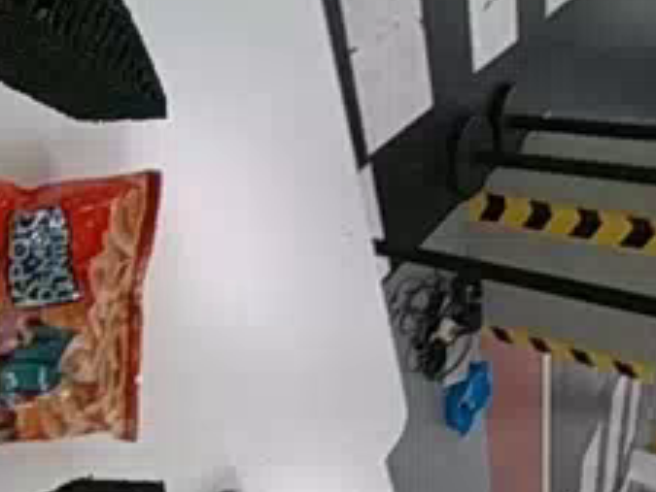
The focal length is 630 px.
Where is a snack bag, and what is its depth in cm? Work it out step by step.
Location: (7, 263)
Edges: (7, 439), (15, 186)
Span in the image = sqrt((15 - 7)^2 + (439 - 186)^2) = 253 px
Actual span ≈ 13.2 cm
Depth = focal length * actual span / span in the image = 630 * 13.2 / 253 = 32.9 cm
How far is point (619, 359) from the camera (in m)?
2.600
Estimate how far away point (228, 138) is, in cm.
46.7
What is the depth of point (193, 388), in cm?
49.7
